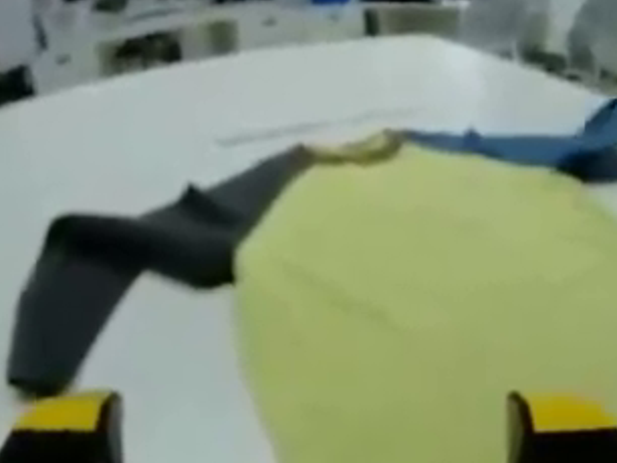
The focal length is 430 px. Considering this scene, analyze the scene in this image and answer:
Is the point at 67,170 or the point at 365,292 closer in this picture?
the point at 365,292

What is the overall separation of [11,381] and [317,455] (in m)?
0.189

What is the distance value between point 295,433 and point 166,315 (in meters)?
0.125

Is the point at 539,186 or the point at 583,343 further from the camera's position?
the point at 539,186

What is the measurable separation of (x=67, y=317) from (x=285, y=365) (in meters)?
0.159

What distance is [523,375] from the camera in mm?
212

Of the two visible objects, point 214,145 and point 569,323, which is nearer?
point 569,323

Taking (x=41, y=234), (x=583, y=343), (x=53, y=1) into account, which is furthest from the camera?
(x=53, y=1)

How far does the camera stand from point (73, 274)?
0.303m

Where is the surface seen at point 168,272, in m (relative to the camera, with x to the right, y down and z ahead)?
(-0.105, 0.031, 0.309)

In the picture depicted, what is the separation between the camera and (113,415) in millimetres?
95

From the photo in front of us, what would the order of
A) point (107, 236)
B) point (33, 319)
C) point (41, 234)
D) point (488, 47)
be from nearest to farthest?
point (33, 319)
point (107, 236)
point (41, 234)
point (488, 47)

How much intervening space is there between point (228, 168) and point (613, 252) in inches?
15.24

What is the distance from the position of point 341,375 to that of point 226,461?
0.079 meters

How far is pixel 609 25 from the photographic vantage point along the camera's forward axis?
3423mm

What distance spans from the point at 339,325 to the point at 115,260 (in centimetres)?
18.6

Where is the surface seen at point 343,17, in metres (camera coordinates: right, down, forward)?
(0.209, -1.268, 2.310)

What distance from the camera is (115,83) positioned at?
870 mm

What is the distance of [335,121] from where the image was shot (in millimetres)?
557

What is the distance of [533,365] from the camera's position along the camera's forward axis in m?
0.216

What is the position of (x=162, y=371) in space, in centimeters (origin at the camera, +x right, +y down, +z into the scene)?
(-8.6, 8.3, 23.3)

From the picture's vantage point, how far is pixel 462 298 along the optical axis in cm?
26.8

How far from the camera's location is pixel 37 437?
0.253ft
